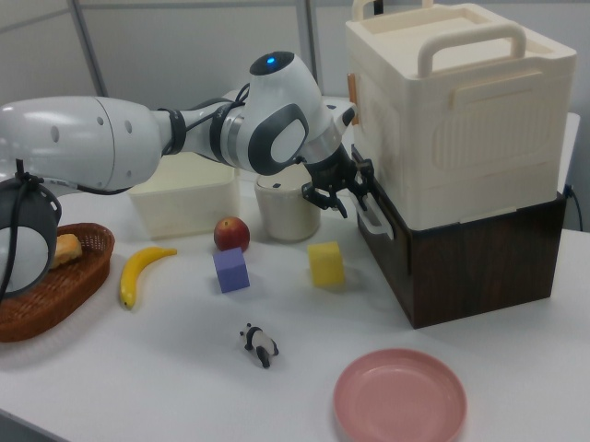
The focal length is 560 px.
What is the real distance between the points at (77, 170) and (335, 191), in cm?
49.7
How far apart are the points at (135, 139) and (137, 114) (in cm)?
3.3
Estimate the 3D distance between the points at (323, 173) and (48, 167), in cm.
46.5
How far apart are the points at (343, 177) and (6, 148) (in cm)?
55.5
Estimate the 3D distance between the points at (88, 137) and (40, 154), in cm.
5.2
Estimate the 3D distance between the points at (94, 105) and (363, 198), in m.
0.54
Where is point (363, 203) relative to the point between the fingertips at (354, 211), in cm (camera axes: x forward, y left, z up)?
-2.3, -1.4, 1.5
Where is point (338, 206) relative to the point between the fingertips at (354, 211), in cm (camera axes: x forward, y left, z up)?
-2.6, 3.2, 0.8
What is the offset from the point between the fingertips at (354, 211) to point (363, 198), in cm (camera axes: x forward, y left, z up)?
-3.3, -1.3, 2.3
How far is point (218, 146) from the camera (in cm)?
82.6
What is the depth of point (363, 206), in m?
1.03
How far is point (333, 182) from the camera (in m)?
0.98
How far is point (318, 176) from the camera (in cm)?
93.5
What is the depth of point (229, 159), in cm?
82.7
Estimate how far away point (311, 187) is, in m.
0.99
